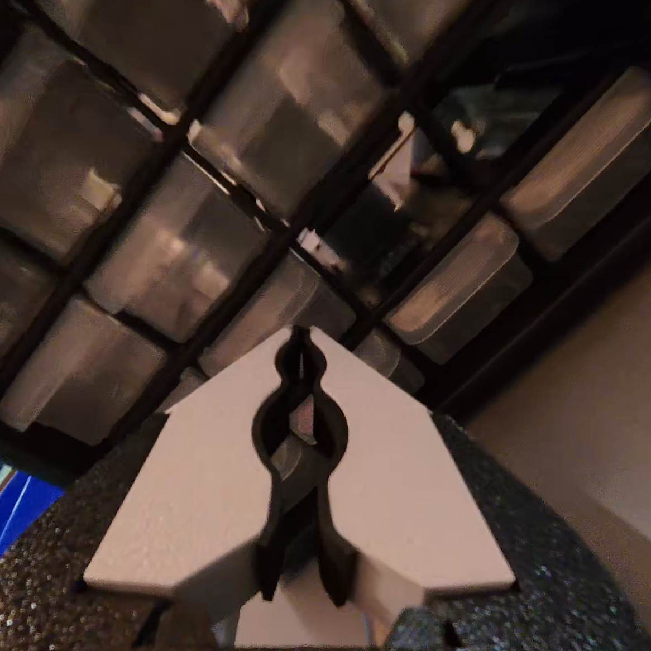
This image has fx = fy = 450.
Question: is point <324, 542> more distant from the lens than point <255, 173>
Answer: no

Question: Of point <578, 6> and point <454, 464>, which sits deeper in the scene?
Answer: point <578, 6>

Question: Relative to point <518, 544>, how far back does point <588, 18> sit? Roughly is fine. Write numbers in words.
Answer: ten centimetres

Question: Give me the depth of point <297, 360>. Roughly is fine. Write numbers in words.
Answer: thirteen centimetres

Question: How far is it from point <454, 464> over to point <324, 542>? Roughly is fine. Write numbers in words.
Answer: three centimetres

